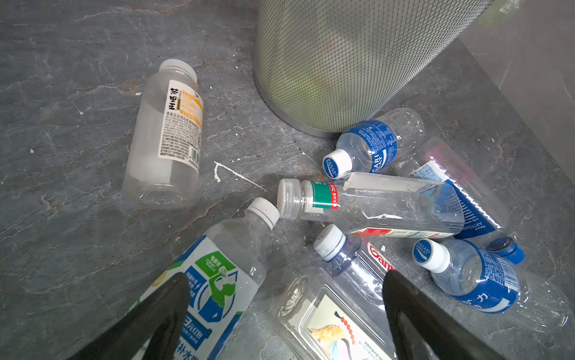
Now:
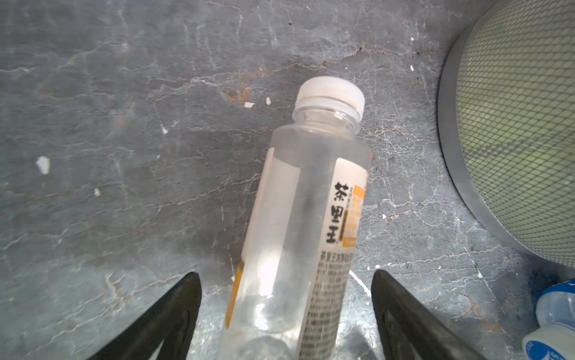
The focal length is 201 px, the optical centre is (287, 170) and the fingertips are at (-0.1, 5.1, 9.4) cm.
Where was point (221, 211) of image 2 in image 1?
[126, 147]
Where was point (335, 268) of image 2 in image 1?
[177, 120]
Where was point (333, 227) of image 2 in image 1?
[172, 103]
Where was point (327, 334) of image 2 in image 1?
[177, 146]
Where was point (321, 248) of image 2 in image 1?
[166, 111]
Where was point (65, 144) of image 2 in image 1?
[5, 129]
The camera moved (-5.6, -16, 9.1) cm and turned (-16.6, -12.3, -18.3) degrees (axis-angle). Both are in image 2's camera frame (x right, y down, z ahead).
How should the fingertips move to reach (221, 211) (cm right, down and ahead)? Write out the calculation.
In image 1: (126, 147)
Lens distortion: small
Without the rotation = (126, 147) rotated by (16.6, 12.3, 18.3) degrees = (197, 49)
Disparity in y = 49 - 211 = -162 px
Pixels from centre = 49 - 170 = -121 px
Depth = (focal length * move down - pixels from centre * move ahead) / disparity = (201 * (-16) - (-121) * 9.1) / (-162) = (-3216 - (-1101.1)) / (-162) = -2114.9 / (-162) = 13.1 cm
Right of the camera: about -4.3 cm
Down from the camera: about 2.5 cm
From the fingertips = (right, down, depth) - fingertips = (-4.3, 2.5, 13.1) - (-0.1, 5.1, 9.4) = (-4.2, -2.6, 3.7) cm
If I closed now, would that point be between the fingertips? no
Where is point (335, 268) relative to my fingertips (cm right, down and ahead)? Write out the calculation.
In image 1: (177, 120)
Lens distortion: small
Without the rotation = (177, 120) rotated by (16.6, 12.3, 18.3) degrees = (247, 31)
Disparity in y = 31 - 268 = -237 px
Pixels from centre = 31 - 170 = -139 px
Depth = (focal length * move down - pixels from centre * move ahead) / disparity = (201 * (-16) - (-139) * 9.1) / (-237) = (-3216 - (-1264.9)) / (-237) = -1951.1 / (-237) = 8.2 cm
Right of the camera: about 2.0 cm
Down from the camera: about 3.8 cm
From the fingertips = (right, down, depth) - fingertips = (2.0, 3.8, 8.2) - (-0.1, 5.1, 9.4) = (2.1, -1.3, -1.2) cm
If I closed now, would that point be between the fingertips? maybe
